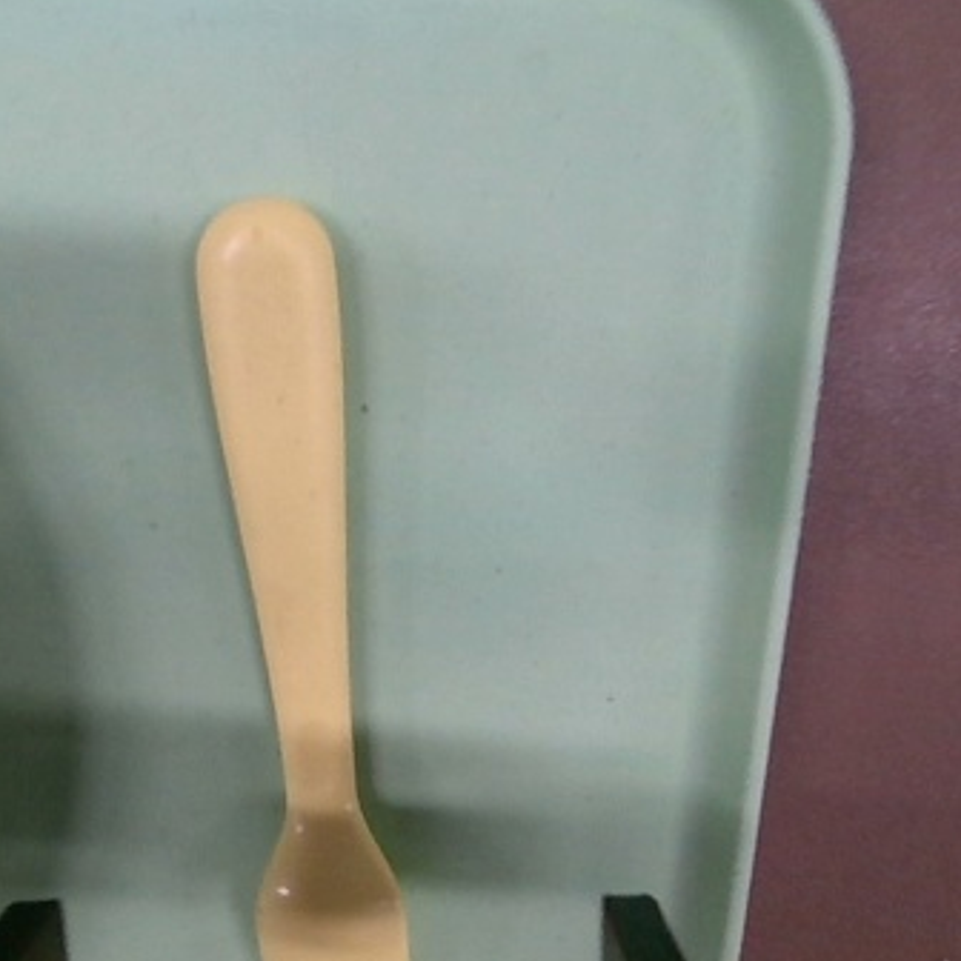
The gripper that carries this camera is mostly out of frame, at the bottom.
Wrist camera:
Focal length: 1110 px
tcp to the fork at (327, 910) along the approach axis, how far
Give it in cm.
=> 2.1 centimetres.
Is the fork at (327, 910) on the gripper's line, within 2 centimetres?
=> Yes.
